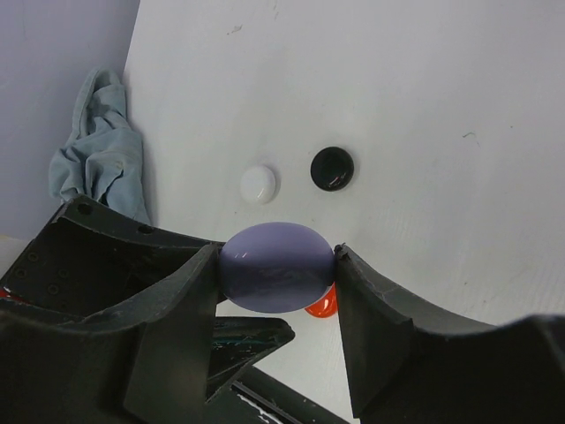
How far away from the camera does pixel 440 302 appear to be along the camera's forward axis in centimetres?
31.7

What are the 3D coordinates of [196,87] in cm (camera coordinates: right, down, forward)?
(-13.1, -19.3, 52.5)

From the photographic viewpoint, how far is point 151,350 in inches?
2.71

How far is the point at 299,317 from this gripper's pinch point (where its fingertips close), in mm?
265

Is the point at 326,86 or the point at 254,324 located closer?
the point at 254,324

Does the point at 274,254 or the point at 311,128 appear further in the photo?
the point at 311,128

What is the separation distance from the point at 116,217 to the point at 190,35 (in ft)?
1.527

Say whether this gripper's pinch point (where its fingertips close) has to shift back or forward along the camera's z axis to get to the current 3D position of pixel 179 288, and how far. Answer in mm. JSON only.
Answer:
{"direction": "back", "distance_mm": 55}

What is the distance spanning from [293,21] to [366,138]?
0.194m

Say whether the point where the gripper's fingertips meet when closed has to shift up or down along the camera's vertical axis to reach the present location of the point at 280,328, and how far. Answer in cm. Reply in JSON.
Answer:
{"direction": "down", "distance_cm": 3.3}

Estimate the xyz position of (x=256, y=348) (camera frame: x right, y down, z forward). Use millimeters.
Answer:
(-12, 60, 153)

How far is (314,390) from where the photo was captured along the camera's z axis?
375 mm

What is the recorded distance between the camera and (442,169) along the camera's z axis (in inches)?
12.92

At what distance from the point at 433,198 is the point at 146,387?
31.8cm

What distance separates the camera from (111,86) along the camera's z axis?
599 millimetres

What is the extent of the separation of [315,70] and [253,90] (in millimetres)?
93

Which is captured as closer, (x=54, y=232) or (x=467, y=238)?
(x=54, y=232)

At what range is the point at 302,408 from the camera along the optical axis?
1.254 ft

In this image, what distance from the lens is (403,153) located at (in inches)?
13.77

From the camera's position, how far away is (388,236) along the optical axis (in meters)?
0.349

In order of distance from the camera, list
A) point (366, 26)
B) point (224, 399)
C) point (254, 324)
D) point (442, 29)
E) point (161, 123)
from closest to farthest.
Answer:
point (254, 324) < point (442, 29) < point (366, 26) < point (224, 399) < point (161, 123)

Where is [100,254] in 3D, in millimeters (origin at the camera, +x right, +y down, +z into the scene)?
(-96, 22, 180)

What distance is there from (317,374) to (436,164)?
0.830ft

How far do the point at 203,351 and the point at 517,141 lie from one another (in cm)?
31.5

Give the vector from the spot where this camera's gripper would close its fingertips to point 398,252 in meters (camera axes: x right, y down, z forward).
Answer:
(0.117, 0.022, 0.193)

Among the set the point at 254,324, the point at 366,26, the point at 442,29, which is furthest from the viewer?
the point at 366,26

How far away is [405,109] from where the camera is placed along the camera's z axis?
35.3 cm
